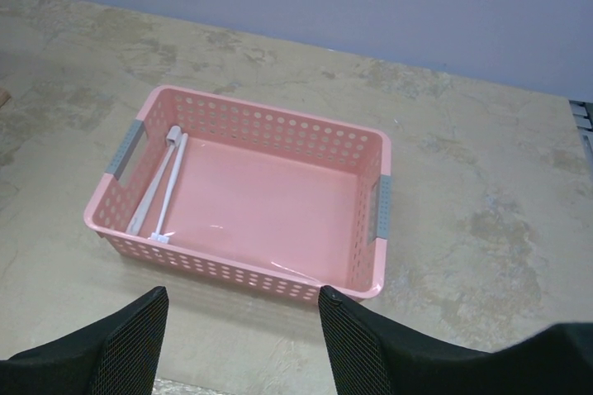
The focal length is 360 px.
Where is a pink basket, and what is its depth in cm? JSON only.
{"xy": [275, 227], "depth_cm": 44.6}
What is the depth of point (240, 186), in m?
0.47
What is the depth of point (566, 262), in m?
0.44
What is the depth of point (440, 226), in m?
0.46
